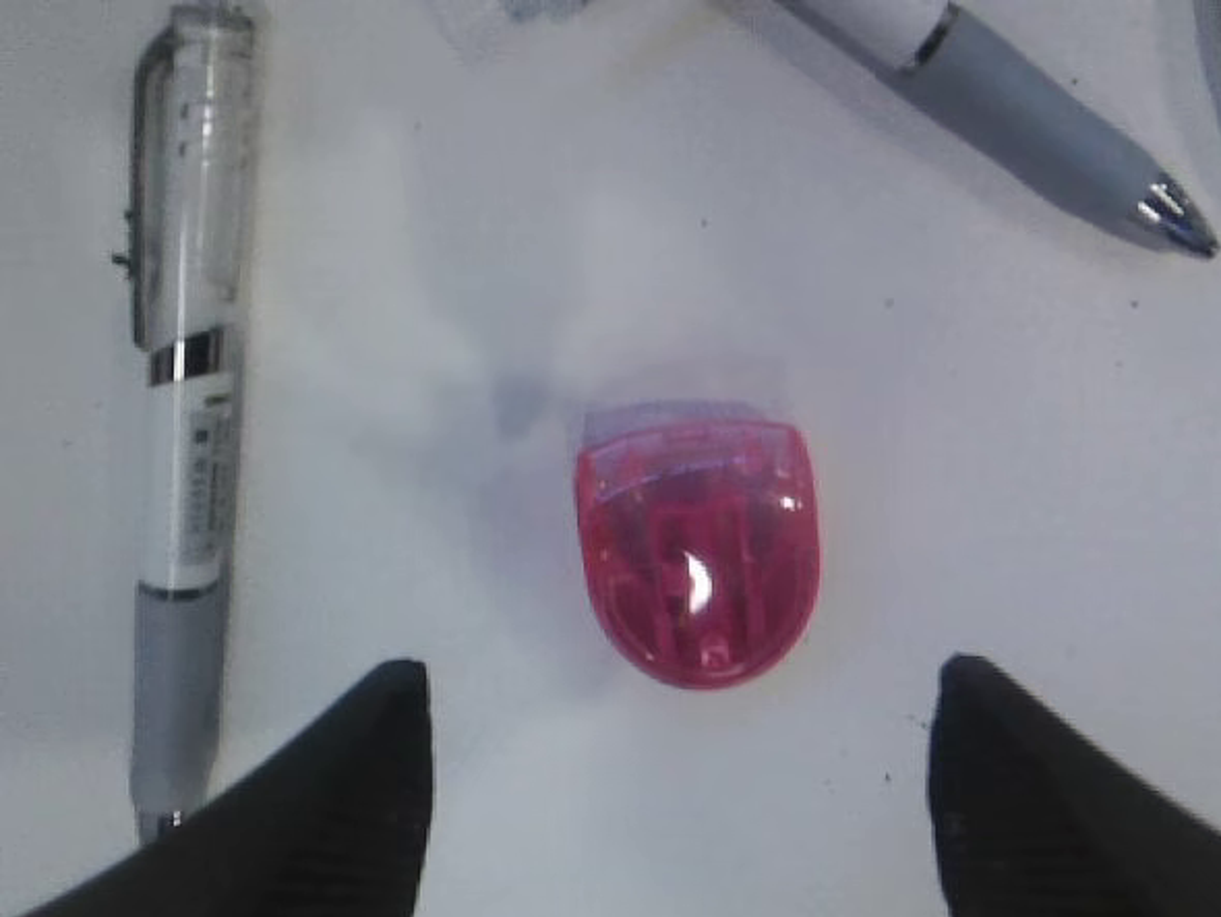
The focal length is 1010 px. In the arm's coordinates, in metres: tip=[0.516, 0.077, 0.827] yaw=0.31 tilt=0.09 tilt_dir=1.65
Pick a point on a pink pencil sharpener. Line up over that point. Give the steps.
Pink pencil sharpener: pixel (698, 543)
Going straight down, the gripper lands at: (674, 607)
Error right in the picture ≈ 0.003 m
Error up in the picture ≈ 0.010 m
Picture right, in the arm's axes = (cos(yaw), sin(yaw)) = (cos(0.31), sin(0.31)) = (0.952, 0.305)
Picture up, in the arm's axes = (-sin(yaw), cos(yaw)) = (-0.305, 0.952)
Move = error right × picture right + error up × picture up = 0.003 × (0.952, 0.305) + 0.010 × (-0.305, 0.952) = (0.000, 0.010) m
New position = tip + move = (0.516, 0.077) + (0.000, 0.010) = (0.516, 0.087) m
Length of the move = √(0.000² + 0.010²) = 0.010 m
Already lined up (within 0.02 m)? 0.010 < 0.02, so yes
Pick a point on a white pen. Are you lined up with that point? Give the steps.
White pen: pixel (189, 415)
Going straight down, the gripper lands at: (674, 607)
Error right in the picture ≈ -0.072 m
Error up in the picture ≈ 0.028 m
Picture right, in the arm's axes = (cos(yaw), sin(yaw)) = (cos(0.31), sin(0.31)) = (0.952, 0.305)
Picture up, in the arm's axes = (-sin(yaw), cos(yaw)) = (-0.305, 0.952)
Move = error right × picture right + error up × picture up = -0.072 × (0.952, 0.305) + 0.028 × (-0.305, 0.952) = (-0.077, 0.005) m
New position = tip + move = (0.516, 0.077) + (-0.077, 0.005) = (0.439, 0.082) m
Length of the move = √((-0.077)² + 0.005²) = 0.077 m
Lined up (within 0.02 m)? 0.077 ≥ 0.02, so no
